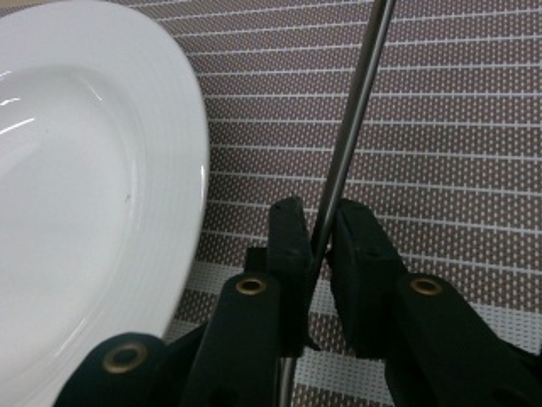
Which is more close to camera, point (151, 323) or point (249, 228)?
Point (151, 323) is nearer the lens.

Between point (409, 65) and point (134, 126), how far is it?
~113 millimetres

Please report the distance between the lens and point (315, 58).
Maybe 162 millimetres.

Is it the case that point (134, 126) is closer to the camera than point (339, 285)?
no

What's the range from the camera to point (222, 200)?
It's roughly 151 millimetres from the lens.

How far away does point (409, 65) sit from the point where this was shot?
Approximately 146 millimetres.

